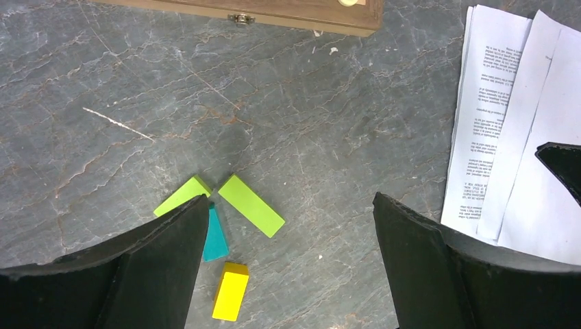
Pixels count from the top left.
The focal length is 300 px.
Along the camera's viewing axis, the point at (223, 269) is 30.7 cm out.
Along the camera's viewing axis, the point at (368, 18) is 30.4 cm out.
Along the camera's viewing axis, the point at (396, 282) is 11.9 cm out.
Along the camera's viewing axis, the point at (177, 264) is 10.7 cm out.
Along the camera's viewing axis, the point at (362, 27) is 30.5 cm out.
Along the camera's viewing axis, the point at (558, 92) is 39.5 cm out.
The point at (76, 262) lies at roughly 7.0 cm from the camera.
